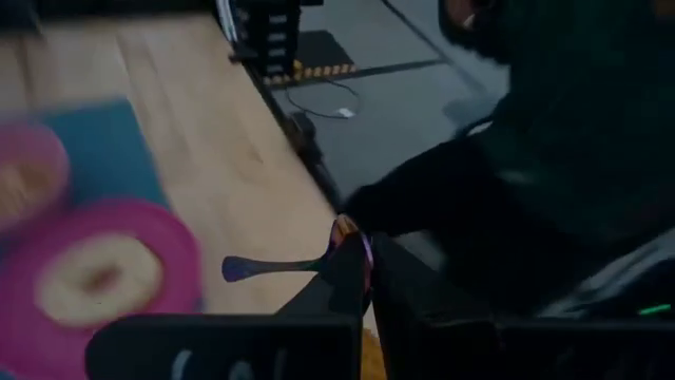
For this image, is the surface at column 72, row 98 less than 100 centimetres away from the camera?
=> Yes
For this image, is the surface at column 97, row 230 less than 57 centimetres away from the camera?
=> Yes
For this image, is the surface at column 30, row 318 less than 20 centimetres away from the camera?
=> No
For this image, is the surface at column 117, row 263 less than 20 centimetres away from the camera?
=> No
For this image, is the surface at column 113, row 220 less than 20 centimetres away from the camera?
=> No
